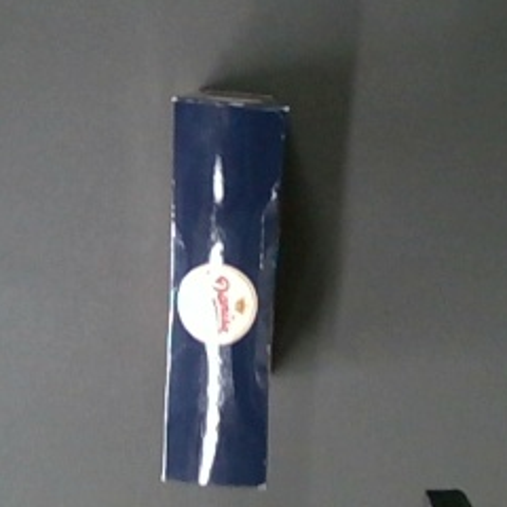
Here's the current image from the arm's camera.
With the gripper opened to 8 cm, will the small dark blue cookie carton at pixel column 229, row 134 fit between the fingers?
yes

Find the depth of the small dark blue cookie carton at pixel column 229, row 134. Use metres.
It's 0.279 m away.

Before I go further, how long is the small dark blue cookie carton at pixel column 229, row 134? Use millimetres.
around 146 mm

